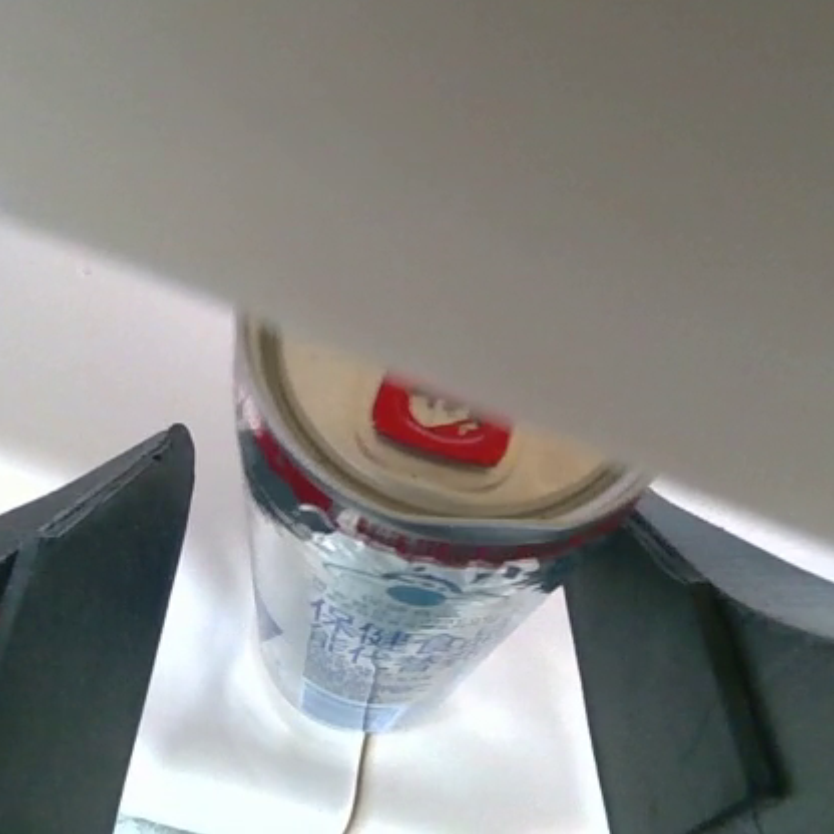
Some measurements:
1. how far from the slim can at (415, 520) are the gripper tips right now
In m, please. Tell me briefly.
The distance from the fingertips to the slim can at (415, 520) is 0.057 m.
